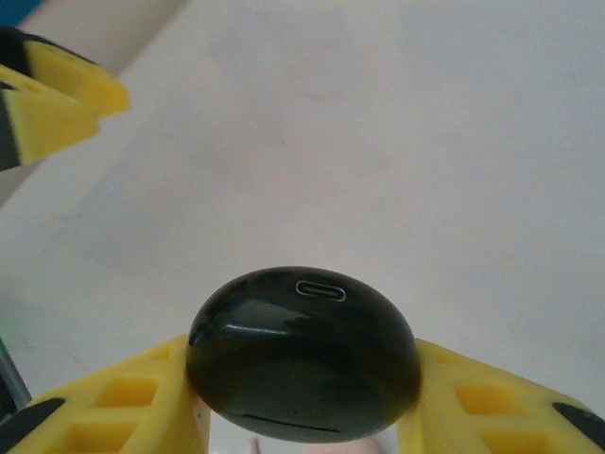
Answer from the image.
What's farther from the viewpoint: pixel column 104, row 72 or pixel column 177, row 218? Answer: pixel column 177, row 218
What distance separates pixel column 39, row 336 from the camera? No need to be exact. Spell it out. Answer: forty centimetres
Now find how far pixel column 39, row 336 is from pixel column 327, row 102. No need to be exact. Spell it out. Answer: forty centimetres
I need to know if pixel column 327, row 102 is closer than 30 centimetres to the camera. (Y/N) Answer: N
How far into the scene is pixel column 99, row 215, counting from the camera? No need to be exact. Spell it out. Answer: forty-six centimetres
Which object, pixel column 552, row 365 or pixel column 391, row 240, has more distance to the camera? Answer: pixel column 391, row 240
